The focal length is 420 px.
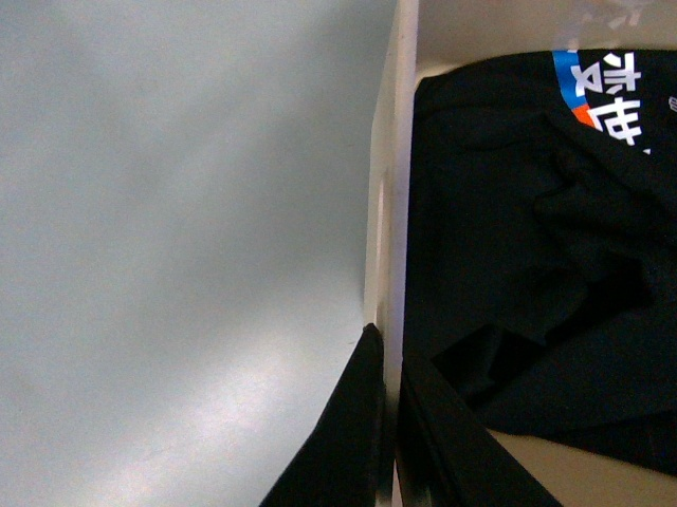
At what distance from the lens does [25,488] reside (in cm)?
34.5

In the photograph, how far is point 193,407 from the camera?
33.6 cm

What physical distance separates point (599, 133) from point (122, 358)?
0.38 m

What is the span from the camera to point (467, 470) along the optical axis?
0.06 metres

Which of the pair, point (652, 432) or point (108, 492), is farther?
point (108, 492)

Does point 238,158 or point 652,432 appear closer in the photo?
point 652,432

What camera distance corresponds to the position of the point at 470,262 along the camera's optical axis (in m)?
0.27

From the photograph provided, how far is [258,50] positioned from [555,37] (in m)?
0.20

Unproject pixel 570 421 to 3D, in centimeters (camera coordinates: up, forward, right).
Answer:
(-10.0, 25.8, 14.4)

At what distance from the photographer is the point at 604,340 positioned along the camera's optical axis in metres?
0.25

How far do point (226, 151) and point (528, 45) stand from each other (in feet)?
0.70

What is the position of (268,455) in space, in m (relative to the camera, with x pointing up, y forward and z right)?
(-0.157, 0.337, -0.056)

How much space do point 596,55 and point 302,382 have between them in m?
0.30

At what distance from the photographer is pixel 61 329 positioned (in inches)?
13.18

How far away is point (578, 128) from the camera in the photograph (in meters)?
0.26

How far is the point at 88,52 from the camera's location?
1.040ft

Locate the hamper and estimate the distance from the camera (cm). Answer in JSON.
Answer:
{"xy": [529, 243], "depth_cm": 26.4}
